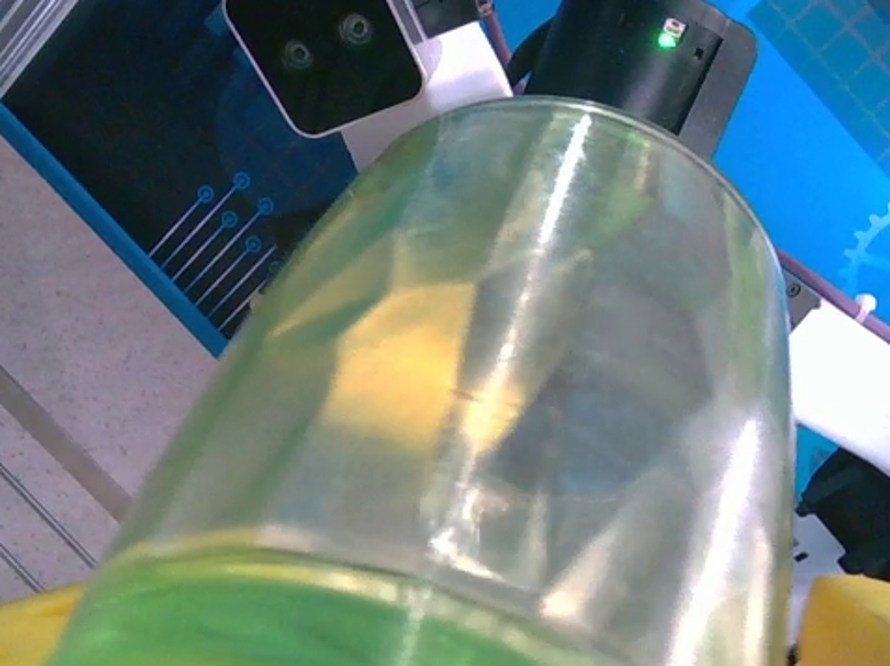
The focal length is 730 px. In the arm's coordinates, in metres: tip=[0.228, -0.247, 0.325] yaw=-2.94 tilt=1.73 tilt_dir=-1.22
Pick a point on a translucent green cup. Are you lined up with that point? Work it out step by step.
Translucent green cup: at (499, 441)
Spot straight below the gripper: below the picture
Offset right in the picture ≈ -0.022 m
Offset up in the picture ≈ -0.023 m (measured parallel to the ground, though from here the point appears above the landing spot)
Picture right, in the arm's axes = (cos(yaw), sin(yaw)) = (cos(-2.94), sin(-2.94)) = (-0.980, -0.200)
Picture up, in the arm's axes = (-sin(yaw), cos(yaw)) = (0.200, -0.980)
Move = offset right × picture right + offset up × picture up = -0.022 × (-0.980, -0.200) + (-0.023) × (0.200, -0.980) = (0.017, 0.027) m
New position = tip + move = (0.228, -0.247) + (0.017, 0.027) = (0.245, -0.220) m
Length of the move = √(0.017² + 0.027²) = 0.032 m
Lined up (within 0.02 m)? 0.032 ≥ 0.02, so no
